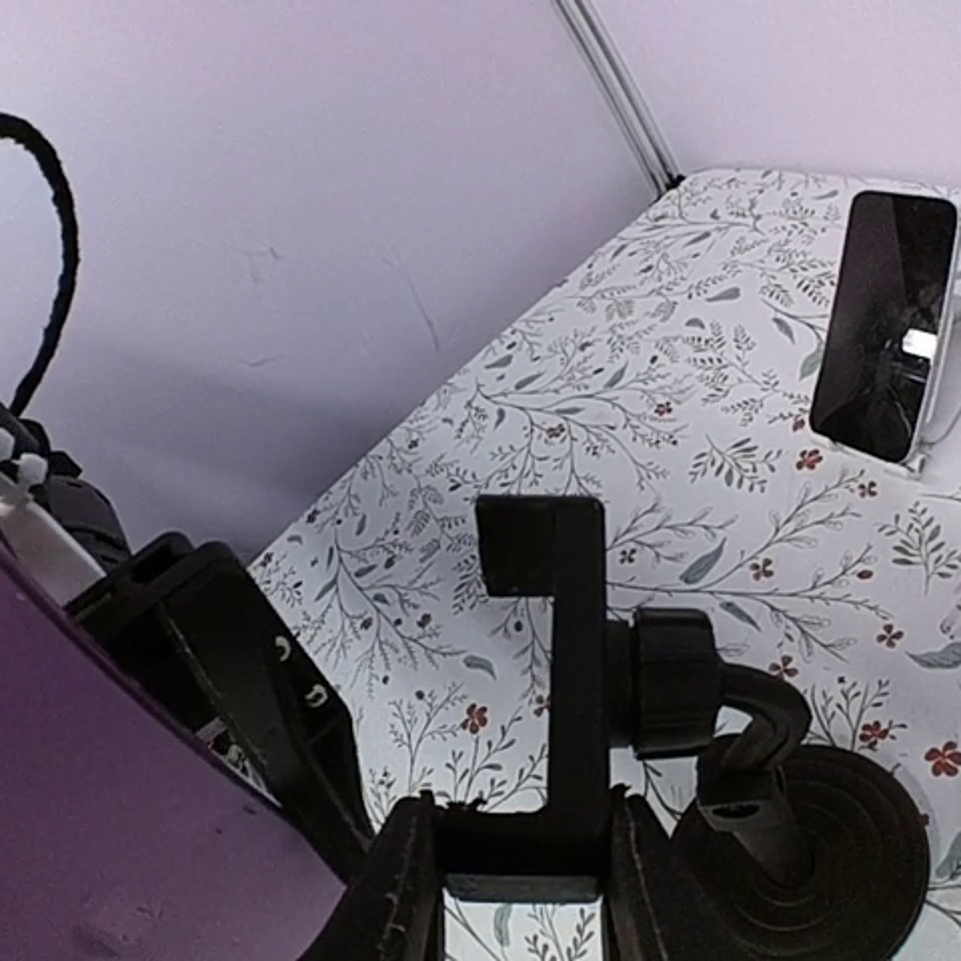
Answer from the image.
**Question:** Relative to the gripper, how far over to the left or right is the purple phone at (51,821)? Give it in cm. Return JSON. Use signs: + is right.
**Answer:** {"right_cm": -6.0}

